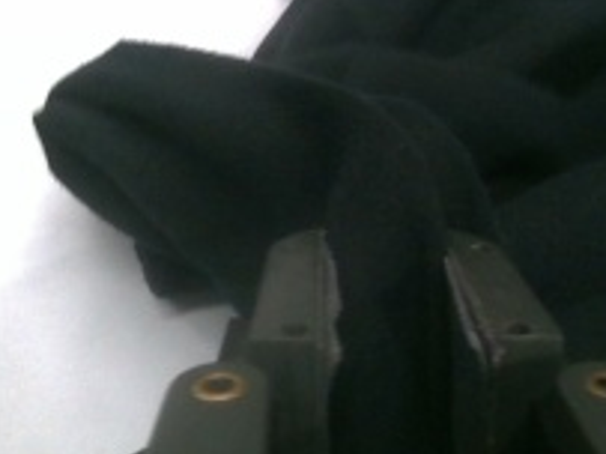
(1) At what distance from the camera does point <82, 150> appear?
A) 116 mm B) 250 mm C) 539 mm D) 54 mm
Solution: A) 116 mm
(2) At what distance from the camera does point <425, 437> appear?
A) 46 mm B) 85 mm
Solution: B) 85 mm
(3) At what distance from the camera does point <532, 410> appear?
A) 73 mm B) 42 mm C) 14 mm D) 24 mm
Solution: A) 73 mm
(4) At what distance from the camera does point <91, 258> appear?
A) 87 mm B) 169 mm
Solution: B) 169 mm
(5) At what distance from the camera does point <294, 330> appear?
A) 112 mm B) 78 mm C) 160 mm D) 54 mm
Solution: B) 78 mm
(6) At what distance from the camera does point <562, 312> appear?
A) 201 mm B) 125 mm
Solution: B) 125 mm
